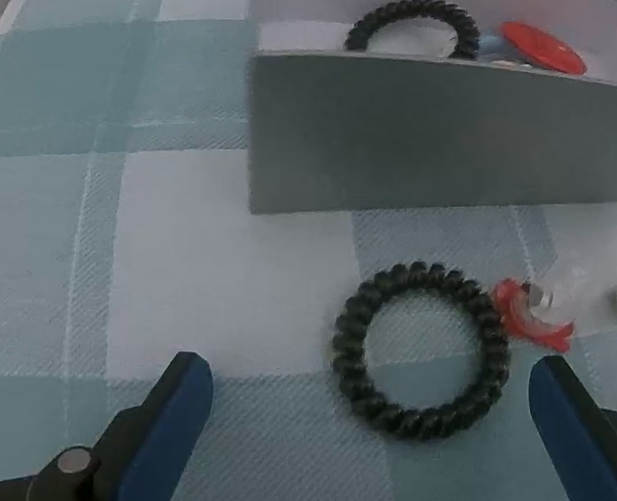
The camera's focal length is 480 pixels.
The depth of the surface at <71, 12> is eighteen centimetres.
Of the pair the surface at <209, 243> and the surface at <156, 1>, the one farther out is the surface at <156, 1>.
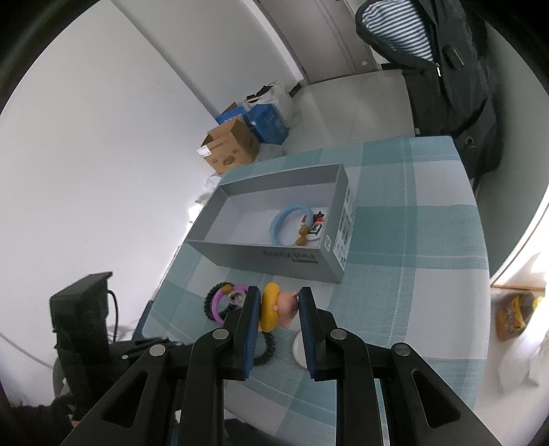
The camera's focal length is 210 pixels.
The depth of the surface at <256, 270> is twenty-four centimetres.
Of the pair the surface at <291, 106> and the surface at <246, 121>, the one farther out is the surface at <291, 106>.
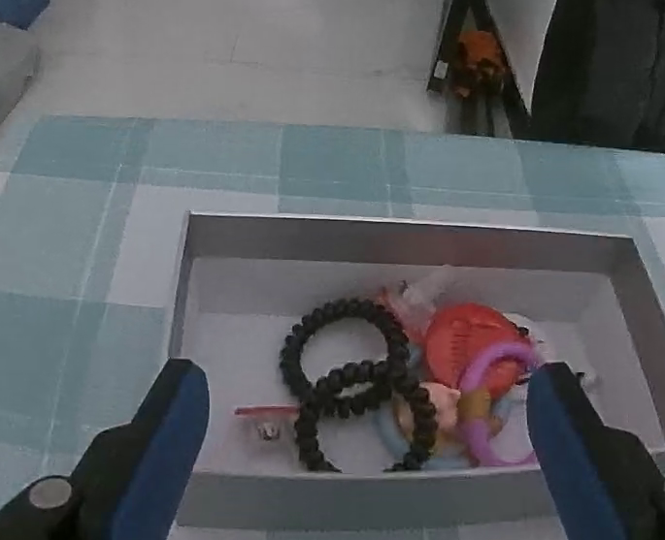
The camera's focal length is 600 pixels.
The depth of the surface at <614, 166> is thirty-five centimetres.
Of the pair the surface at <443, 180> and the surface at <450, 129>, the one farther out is the surface at <450, 129>.
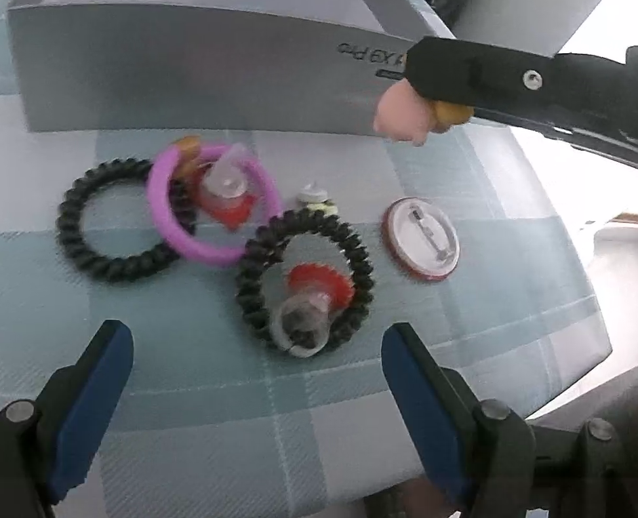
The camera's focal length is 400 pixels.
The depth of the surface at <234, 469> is eleven centimetres.
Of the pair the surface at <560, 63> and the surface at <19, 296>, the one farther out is the surface at <19, 296>.
